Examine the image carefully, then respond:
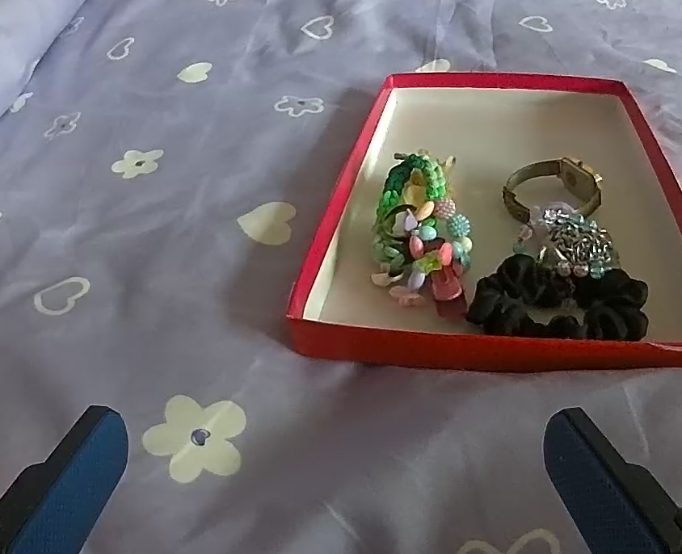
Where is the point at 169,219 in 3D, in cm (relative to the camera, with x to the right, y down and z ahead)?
(-11.5, -3.8, 31.9)

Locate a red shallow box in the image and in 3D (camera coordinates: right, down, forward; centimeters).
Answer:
(314, 269), at (-1.4, -0.4, 26.2)

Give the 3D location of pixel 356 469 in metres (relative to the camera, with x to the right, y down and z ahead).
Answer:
(0.006, 0.071, 0.174)

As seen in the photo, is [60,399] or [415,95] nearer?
[60,399]

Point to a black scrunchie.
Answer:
(562,304)

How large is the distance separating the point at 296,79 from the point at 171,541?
41.1cm

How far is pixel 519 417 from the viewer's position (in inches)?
6.91

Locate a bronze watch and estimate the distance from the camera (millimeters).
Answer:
(553, 186), 311 millimeters

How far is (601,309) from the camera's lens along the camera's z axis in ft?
0.687

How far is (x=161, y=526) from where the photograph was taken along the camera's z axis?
166 millimetres

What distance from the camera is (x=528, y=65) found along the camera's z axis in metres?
0.437

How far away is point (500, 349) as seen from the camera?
0.665ft

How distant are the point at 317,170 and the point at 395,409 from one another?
199mm

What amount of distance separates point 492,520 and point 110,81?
54.9 centimetres

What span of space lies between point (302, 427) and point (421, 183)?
0.157 meters

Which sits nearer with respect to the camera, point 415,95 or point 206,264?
point 206,264

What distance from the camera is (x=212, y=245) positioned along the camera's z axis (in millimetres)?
297

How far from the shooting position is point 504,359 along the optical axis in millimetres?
205

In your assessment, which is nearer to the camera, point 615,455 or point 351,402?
point 615,455

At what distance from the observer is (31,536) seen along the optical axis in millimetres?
62
